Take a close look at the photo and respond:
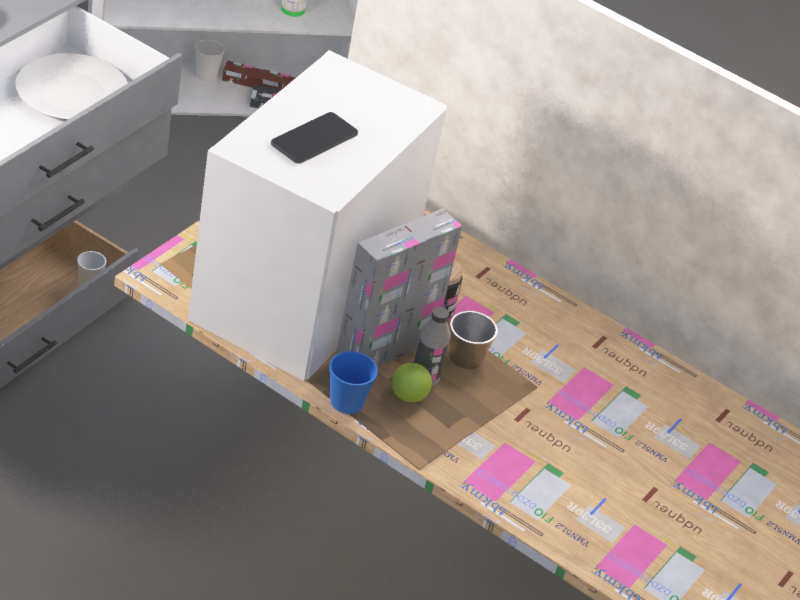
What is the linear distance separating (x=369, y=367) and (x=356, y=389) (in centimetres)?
6.7

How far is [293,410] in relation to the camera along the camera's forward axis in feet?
14.05

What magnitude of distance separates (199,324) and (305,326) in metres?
0.25

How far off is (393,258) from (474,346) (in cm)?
27.8

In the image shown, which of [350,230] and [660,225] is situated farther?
[660,225]

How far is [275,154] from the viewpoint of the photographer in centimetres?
323.3

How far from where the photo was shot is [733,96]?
3.37 m

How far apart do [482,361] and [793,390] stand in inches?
24.39

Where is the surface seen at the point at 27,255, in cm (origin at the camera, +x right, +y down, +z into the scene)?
(-90.1, -10.8, 450.4)

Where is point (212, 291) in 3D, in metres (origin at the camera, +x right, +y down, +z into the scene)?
(-0.342, -0.016, 3.396)

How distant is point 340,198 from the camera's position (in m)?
3.17

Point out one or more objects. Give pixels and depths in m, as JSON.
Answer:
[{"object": "cup", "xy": [351, 380], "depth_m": 3.386}, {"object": "box", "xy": [398, 286], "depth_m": 3.336}]

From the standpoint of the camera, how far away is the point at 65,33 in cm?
413.6

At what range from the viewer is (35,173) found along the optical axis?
146.49 inches

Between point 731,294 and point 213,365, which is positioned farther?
point 213,365

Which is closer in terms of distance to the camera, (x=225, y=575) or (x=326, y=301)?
(x=326, y=301)

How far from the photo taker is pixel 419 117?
3.38 metres

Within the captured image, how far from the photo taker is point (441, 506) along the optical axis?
13.569ft
